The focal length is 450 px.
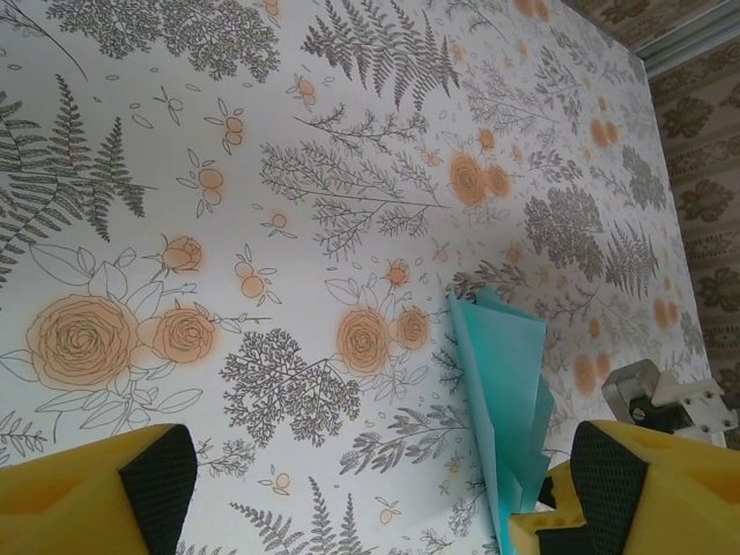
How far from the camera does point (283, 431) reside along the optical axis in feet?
0.779

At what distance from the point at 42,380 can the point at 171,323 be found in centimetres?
5.4

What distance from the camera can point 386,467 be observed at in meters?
0.273

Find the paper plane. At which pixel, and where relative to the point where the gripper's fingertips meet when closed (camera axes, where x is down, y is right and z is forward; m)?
(503, 393), offset (0.046, 0.088, 0.219)

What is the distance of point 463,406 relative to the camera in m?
0.322

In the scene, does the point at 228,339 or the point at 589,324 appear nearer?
the point at 228,339

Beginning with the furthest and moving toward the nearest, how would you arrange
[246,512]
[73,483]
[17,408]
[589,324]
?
1. [589,324]
2. [246,512]
3. [17,408]
4. [73,483]

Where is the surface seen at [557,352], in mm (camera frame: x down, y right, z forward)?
(67, 167, 407)

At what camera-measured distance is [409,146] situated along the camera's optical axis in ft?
1.107

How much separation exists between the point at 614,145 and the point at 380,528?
0.539m

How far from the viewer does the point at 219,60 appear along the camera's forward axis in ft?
0.834

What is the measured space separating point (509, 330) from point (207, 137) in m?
0.231

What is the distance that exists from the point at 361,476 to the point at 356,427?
28 millimetres

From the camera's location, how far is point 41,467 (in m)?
0.072

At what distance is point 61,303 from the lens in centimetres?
18.8

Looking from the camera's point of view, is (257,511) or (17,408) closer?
(17,408)

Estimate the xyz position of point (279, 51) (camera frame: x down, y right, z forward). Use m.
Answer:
(-0.142, -0.059, 0.281)

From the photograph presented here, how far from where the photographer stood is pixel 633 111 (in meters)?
0.639
